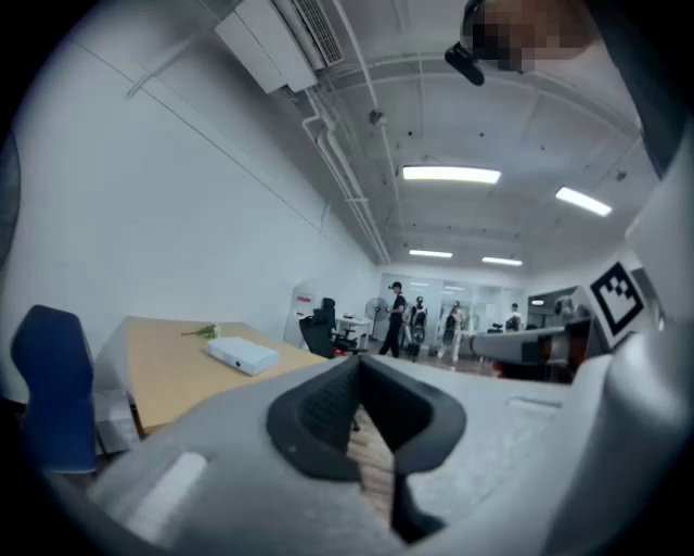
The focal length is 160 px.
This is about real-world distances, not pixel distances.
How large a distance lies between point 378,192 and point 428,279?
331.2 cm

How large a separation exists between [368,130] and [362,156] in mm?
463

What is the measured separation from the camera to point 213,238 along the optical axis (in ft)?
3.70

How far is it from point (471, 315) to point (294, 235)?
18.451ft

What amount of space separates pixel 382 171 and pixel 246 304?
11.213 feet

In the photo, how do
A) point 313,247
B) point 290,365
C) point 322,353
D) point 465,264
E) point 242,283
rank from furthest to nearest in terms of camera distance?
point 465,264, point 313,247, point 322,353, point 242,283, point 290,365

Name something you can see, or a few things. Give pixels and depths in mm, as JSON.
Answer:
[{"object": "folder", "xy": [241, 354], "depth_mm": 690}]

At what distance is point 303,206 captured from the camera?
7.254ft

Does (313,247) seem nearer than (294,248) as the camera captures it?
No

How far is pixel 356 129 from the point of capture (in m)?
2.05

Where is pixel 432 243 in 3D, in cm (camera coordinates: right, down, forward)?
(282.6, -118.6, 548.1)

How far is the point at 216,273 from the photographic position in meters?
1.19

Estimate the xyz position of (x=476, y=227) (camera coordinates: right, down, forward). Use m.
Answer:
(3.528, -1.414, 3.937)

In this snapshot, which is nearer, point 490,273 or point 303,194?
point 303,194

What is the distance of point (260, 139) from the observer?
1330 millimetres

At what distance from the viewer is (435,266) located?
17.536ft

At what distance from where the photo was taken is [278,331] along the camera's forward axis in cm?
198.1

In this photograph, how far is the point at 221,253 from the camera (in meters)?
1.23
